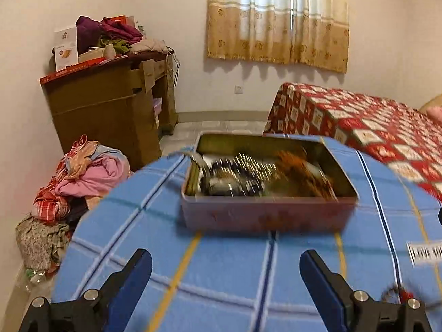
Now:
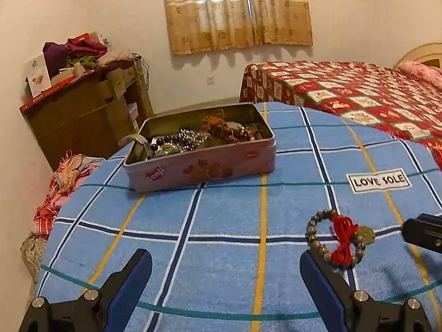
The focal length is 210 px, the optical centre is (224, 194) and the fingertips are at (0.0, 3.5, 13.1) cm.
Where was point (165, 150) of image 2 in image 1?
[226, 181]
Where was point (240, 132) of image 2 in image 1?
[321, 182]
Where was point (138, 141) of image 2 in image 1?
[195, 161]
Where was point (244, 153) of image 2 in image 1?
[327, 211]
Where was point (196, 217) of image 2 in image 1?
[274, 283]
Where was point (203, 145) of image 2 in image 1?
[275, 187]
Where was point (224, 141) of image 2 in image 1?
[302, 189]
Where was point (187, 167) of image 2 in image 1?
[264, 216]
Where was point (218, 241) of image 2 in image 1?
[303, 318]
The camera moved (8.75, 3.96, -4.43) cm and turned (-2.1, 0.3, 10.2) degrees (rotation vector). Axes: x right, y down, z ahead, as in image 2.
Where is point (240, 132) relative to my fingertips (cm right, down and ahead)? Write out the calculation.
In image 1: (321, 182)
Lens distortion: too large to triangulate
Depth: about 27.9 cm
Right of the camera: about 2.1 cm
Down from the camera: about -8.4 cm
From the fingertips = (right, down, depth) - fingertips = (2.1, -8.4, 27.9) - (0.0, 3.5, 13.1) = (2.1, -11.9, 14.8) cm
Would the fingertips close on that exact spot? no
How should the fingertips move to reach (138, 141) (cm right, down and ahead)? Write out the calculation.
In image 1: (195, 161)
Lens distortion: too large to triangulate
Depth: about 28.5 cm
Right of the camera: about -12.8 cm
Down from the camera: about -7.8 cm
From the fingertips = (right, down, depth) - fingertips = (-12.8, -7.8, 28.5) - (0.0, 3.5, 13.1) = (-12.8, -11.3, 15.4) cm
Would the fingertips close on that exact spot? no
